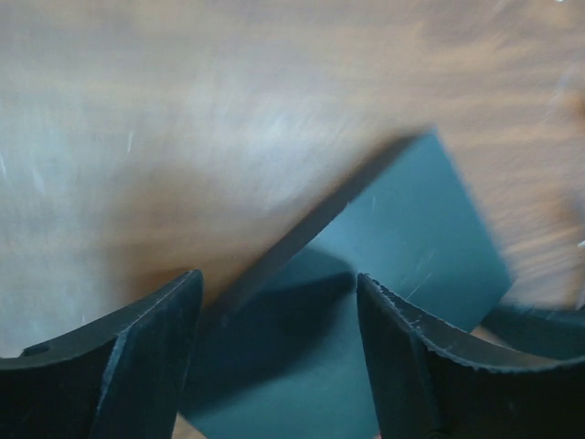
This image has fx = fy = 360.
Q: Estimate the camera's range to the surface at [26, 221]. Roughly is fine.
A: 13 centimetres
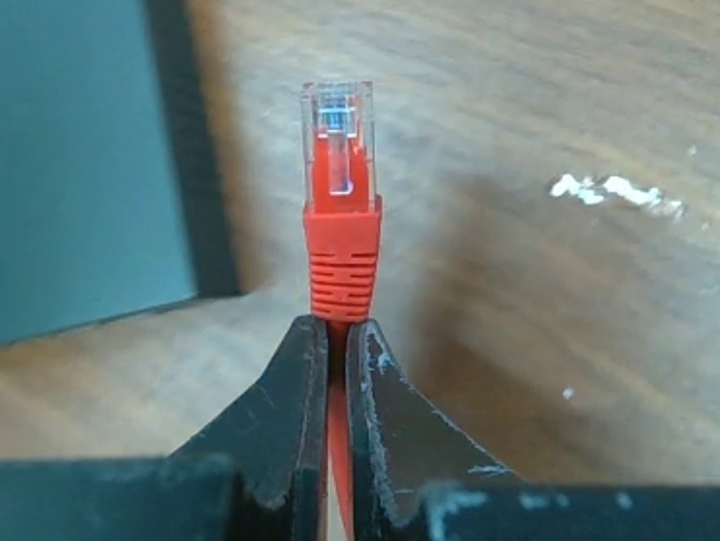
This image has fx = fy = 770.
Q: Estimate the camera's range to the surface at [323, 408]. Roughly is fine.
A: 10 centimetres
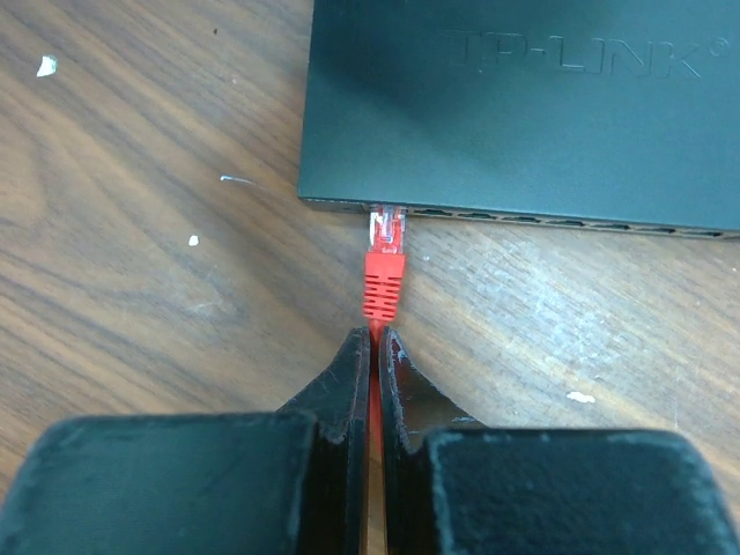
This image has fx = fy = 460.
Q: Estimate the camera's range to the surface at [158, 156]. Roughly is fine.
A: 17 centimetres
